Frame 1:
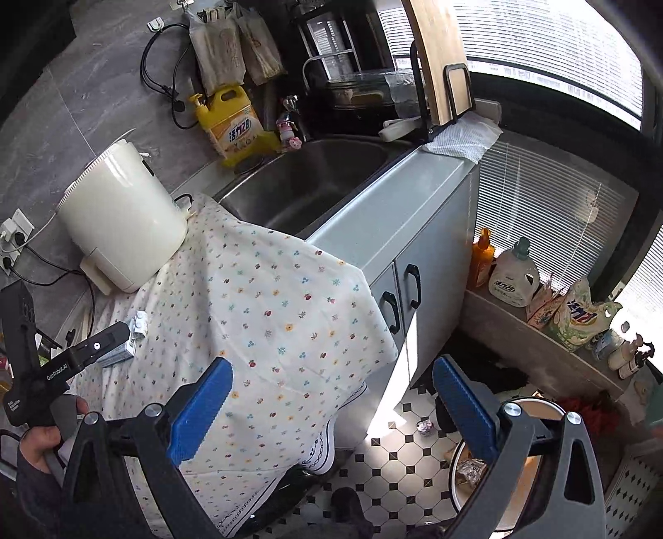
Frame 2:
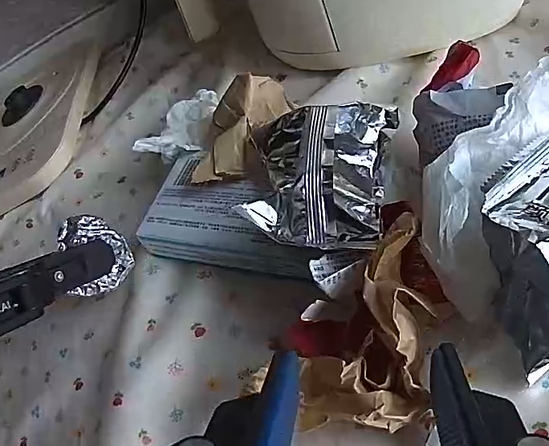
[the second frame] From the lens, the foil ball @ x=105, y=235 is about 26.5 cm away.
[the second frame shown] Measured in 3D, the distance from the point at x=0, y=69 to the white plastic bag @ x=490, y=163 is 57.6 cm.
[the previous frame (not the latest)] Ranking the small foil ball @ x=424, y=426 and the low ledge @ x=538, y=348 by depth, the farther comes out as the small foil ball.
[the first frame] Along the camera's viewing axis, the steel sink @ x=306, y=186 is 62.5 cm out.
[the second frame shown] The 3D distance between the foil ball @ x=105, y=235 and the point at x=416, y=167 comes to 17.5 cm.
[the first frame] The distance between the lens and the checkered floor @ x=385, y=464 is 83.7 cm.
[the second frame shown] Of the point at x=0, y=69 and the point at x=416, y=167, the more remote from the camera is the point at x=0, y=69.
